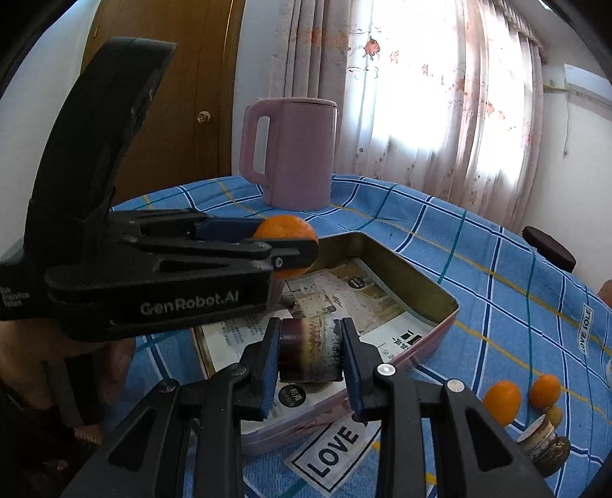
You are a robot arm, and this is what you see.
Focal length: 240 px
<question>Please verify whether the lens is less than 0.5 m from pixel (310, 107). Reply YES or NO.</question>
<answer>YES</answer>
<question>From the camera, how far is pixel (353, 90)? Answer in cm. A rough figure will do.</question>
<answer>84 cm</answer>
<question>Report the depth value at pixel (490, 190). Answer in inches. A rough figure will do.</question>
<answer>53 in</answer>
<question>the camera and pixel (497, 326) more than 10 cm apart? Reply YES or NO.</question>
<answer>YES</answer>
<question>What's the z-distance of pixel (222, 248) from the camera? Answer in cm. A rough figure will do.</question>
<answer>9 cm</answer>
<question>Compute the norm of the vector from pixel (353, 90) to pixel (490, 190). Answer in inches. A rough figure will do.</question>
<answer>52 in</answer>
